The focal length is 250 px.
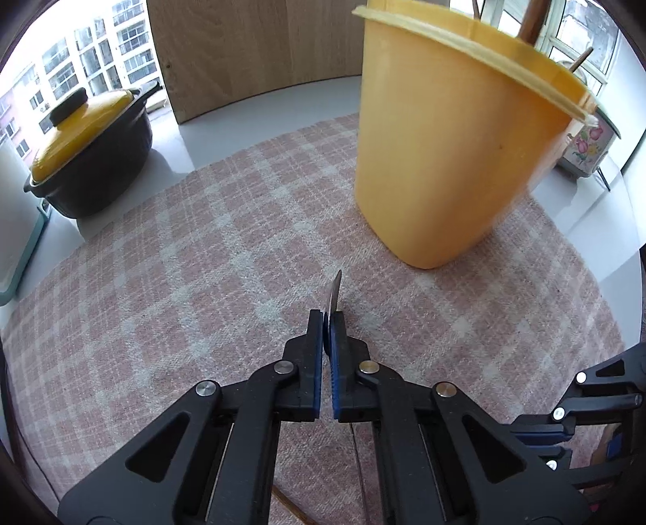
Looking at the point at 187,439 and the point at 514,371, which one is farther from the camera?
the point at 514,371

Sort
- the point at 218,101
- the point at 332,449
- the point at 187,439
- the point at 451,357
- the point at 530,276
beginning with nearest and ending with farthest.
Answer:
the point at 187,439, the point at 332,449, the point at 451,357, the point at 530,276, the point at 218,101

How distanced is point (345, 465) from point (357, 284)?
109 millimetres

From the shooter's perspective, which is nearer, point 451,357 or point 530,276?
point 451,357

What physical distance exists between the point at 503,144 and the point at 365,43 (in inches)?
3.10

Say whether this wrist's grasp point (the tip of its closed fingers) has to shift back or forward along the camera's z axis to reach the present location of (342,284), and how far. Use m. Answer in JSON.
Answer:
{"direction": "forward", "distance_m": 0.019}

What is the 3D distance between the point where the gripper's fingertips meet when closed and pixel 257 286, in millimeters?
47

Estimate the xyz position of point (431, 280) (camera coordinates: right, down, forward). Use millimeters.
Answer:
(72, 17, 154)

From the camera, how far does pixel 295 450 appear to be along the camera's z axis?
101 mm

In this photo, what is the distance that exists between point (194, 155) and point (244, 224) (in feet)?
0.387

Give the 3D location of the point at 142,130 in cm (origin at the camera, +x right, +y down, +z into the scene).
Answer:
(-18.7, -12.9, 18.2)

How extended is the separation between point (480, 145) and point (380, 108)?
52 millimetres

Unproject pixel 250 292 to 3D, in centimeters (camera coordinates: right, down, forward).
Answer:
(-4.4, 2.3, 14.5)

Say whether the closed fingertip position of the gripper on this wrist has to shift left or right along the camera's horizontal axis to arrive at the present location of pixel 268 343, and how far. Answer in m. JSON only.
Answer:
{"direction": "left", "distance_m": 0.031}

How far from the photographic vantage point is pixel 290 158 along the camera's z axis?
20.7 cm

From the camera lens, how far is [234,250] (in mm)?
159

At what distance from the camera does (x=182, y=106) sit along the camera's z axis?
23.7 centimetres

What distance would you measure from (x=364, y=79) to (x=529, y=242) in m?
0.201

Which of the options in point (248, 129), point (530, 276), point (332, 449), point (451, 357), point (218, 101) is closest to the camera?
point (332, 449)

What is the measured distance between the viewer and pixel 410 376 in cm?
12.3

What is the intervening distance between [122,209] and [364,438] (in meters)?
0.267

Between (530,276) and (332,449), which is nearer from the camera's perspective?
(332,449)

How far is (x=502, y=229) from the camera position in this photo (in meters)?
0.179

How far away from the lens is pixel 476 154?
2.81 inches

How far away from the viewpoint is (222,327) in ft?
0.437

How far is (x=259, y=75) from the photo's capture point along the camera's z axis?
0.871ft

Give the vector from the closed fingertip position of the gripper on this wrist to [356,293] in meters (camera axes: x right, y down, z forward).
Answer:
(0.020, -0.011, 0.017)
